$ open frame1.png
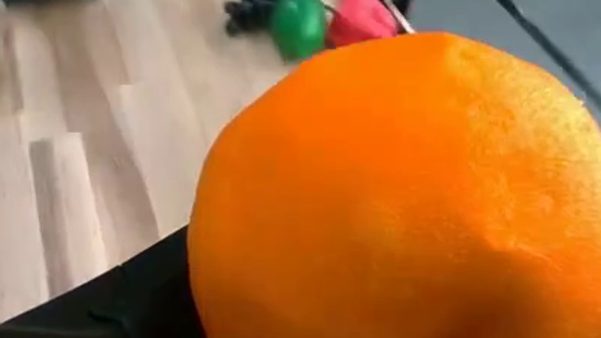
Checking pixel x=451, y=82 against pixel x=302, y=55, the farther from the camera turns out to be pixel x=302, y=55.
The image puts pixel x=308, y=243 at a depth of 65 mm.
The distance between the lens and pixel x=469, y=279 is 61 mm.
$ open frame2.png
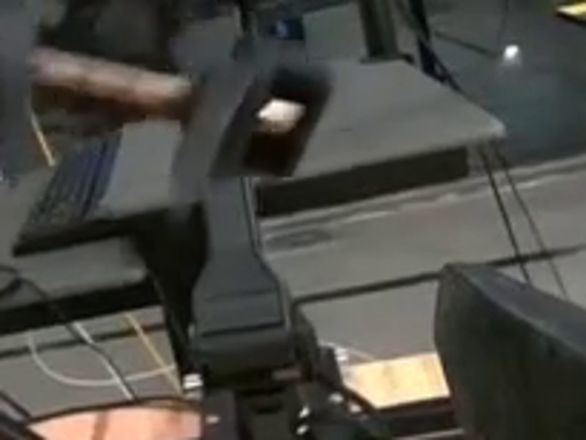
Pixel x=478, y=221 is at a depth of 3681 mm.
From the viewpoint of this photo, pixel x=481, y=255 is 3364 mm away.
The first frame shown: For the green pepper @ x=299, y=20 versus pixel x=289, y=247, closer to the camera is pixel x=289, y=247.
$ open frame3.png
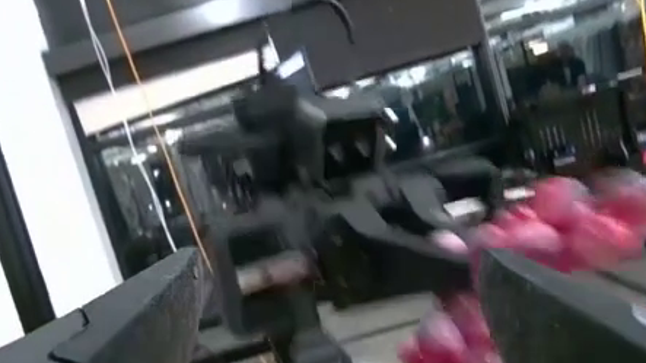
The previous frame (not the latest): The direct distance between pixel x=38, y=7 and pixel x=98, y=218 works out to 855 mm.
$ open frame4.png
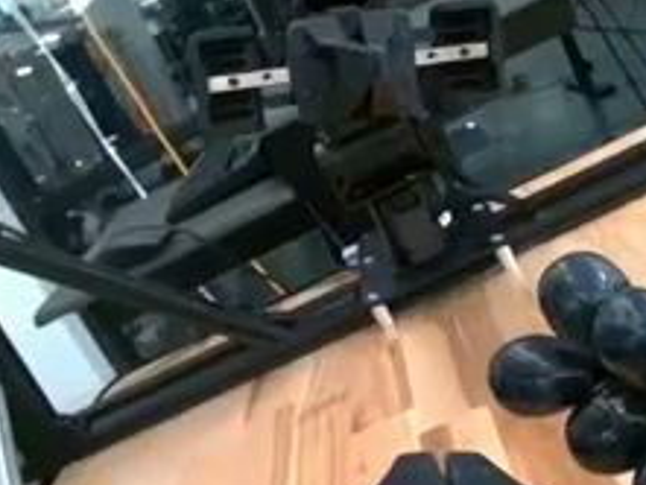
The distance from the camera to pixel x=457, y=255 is 763 mm.
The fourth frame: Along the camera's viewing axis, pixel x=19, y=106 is 3891 mm out.
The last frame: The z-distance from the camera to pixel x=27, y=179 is 3976 mm.
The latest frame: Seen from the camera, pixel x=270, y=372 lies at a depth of 776 mm.
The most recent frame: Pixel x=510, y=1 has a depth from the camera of 622 mm.
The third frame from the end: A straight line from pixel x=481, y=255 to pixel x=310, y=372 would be 2655 mm long.
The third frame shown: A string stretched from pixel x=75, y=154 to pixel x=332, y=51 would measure 2099 mm.
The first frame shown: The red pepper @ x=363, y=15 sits 556 mm from the camera.
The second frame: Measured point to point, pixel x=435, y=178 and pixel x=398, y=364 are 288 mm apart.
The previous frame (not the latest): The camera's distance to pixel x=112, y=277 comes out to 3600 mm.
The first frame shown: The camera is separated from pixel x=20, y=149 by 479 mm.
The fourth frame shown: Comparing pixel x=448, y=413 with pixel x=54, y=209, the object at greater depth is pixel x=54, y=209.
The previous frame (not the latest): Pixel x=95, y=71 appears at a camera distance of 3525 mm.
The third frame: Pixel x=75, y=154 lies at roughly 3483 mm from the camera.
